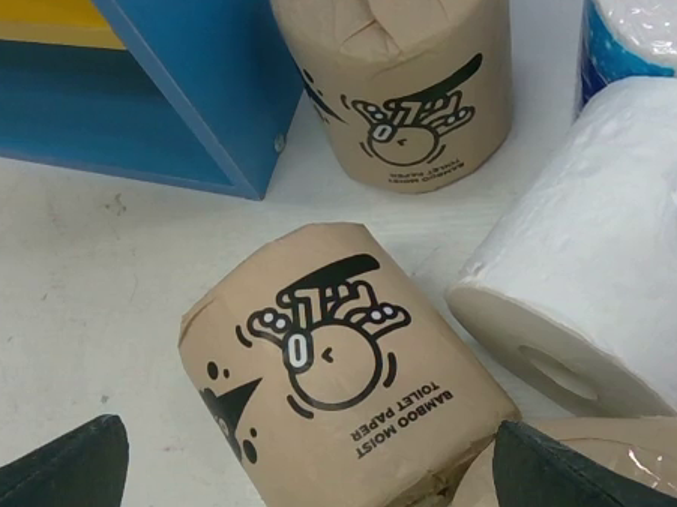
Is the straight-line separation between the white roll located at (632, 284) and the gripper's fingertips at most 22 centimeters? Yes
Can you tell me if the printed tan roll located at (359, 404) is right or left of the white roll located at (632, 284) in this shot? Left
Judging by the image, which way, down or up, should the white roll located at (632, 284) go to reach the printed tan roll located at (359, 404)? Down
